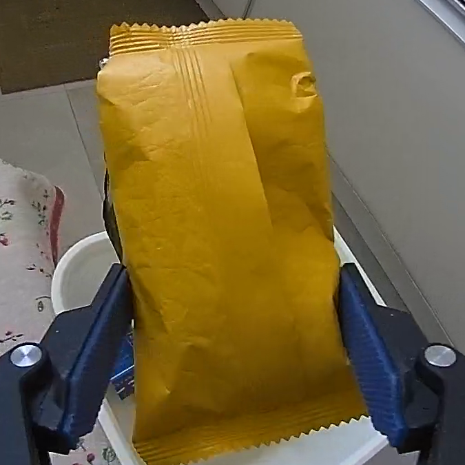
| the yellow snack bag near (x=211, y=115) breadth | 56 mm |
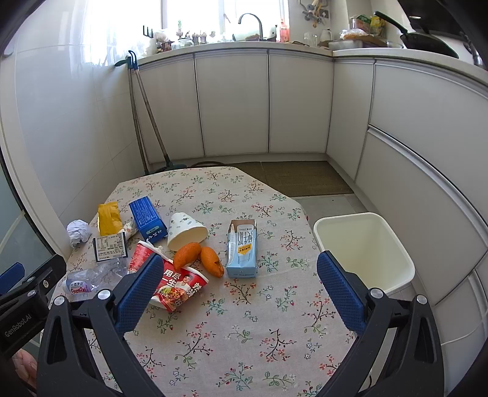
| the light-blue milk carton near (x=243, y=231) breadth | 54 mm |
